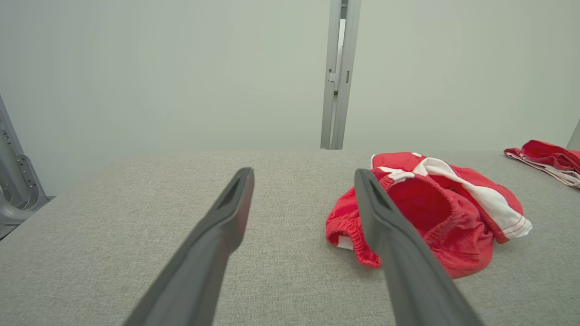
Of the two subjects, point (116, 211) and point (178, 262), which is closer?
point (178, 262)

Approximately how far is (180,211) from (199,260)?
29.8 cm

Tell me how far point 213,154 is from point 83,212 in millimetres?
227

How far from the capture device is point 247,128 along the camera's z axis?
2.726 feet

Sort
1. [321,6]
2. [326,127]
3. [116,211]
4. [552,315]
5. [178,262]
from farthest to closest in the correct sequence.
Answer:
[326,127] > [321,6] > [116,211] > [552,315] > [178,262]

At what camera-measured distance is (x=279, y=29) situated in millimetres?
707

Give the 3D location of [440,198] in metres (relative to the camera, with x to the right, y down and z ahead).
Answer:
(0.143, 0.034, 0.234)

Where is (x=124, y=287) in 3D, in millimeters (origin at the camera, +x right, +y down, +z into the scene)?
(-158, 119, 238)

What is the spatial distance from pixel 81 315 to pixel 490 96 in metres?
1.11

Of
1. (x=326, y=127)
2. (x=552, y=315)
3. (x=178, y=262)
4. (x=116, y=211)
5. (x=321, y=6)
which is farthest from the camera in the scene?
(x=326, y=127)

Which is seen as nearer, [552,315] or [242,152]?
[552,315]

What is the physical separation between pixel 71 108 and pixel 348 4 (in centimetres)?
88.6

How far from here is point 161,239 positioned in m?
0.29

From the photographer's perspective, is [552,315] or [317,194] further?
[317,194]

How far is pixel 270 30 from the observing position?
707mm

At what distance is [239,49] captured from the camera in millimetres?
725

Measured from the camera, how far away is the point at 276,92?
786 millimetres

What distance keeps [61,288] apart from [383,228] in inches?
12.31

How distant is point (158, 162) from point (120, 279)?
27.4 cm

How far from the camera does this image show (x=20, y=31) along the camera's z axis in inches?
26.17

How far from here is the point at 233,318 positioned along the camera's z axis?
216 mm

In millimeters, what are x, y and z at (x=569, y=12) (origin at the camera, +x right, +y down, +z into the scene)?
(877, -473, 706)

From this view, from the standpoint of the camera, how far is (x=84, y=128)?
2.626 feet
